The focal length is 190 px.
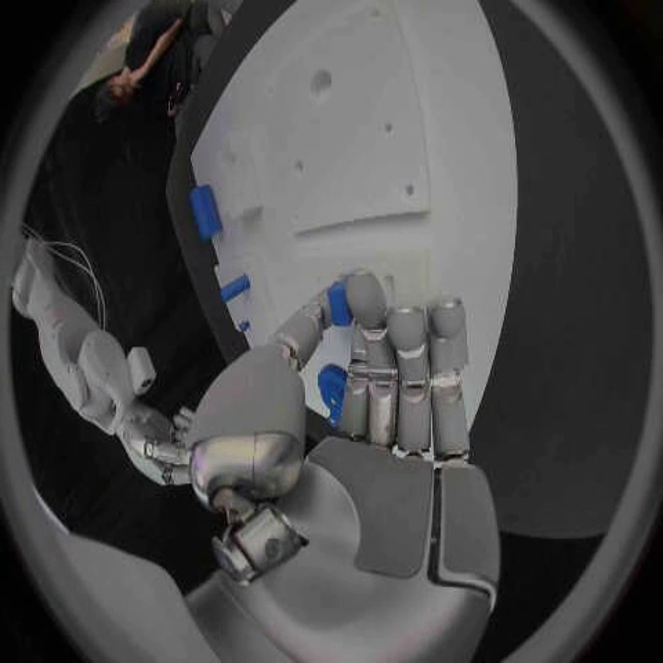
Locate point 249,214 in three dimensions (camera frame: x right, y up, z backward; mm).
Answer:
(-90, 101, -175)

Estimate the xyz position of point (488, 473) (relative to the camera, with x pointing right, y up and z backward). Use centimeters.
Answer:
(17.7, -12.9, -15.2)

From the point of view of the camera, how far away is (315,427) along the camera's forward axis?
34.0cm

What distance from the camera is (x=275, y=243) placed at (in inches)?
6.93

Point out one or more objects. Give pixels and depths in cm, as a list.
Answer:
- board (375, 138): 8.4 cm

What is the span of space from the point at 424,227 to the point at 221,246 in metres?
0.273

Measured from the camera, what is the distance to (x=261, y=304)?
22.2cm

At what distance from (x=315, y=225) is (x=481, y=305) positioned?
0.123m

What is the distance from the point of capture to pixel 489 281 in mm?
89

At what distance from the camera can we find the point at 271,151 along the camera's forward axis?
12.7 cm

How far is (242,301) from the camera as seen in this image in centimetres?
24.8

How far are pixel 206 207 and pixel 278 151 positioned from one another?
144mm

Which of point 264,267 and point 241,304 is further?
point 241,304

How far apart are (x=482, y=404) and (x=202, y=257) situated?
48.1cm

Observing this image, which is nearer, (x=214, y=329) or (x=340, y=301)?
(x=340, y=301)

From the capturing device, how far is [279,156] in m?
0.124

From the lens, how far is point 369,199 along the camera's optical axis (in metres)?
0.103
